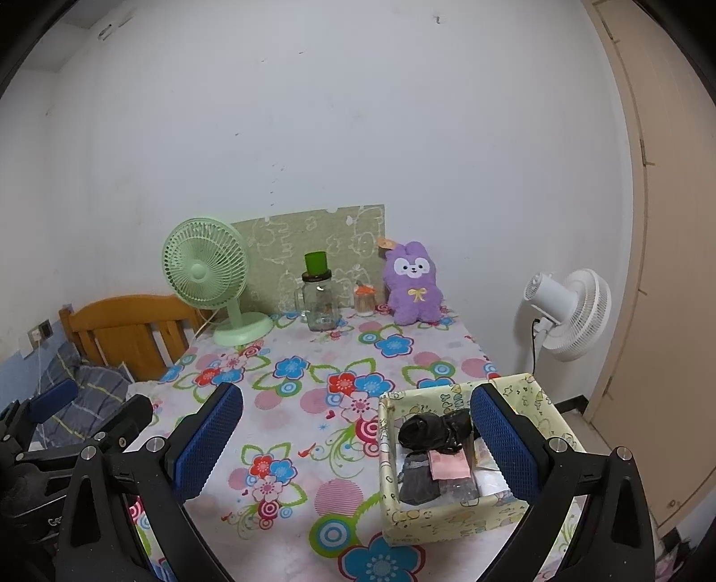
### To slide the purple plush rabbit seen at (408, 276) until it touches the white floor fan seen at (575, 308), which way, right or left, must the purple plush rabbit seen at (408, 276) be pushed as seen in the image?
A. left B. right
B

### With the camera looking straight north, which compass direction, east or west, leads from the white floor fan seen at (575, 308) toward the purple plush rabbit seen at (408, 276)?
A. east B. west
B

